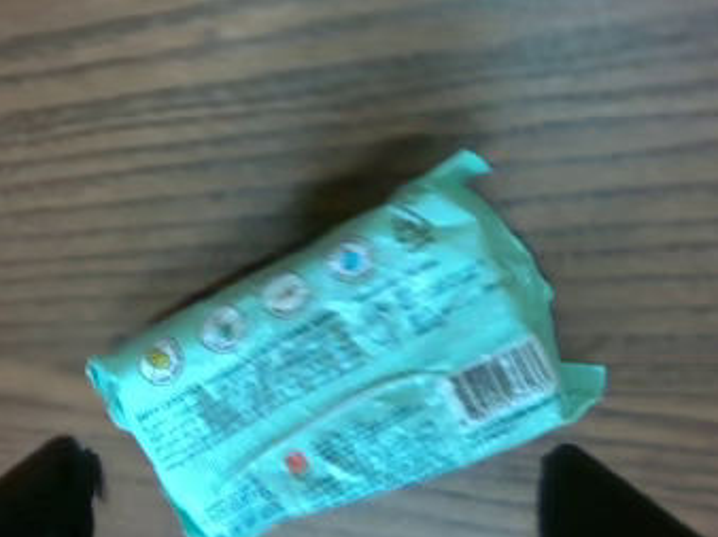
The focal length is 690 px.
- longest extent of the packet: 0.12 meters.
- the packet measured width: 0.07 meters.
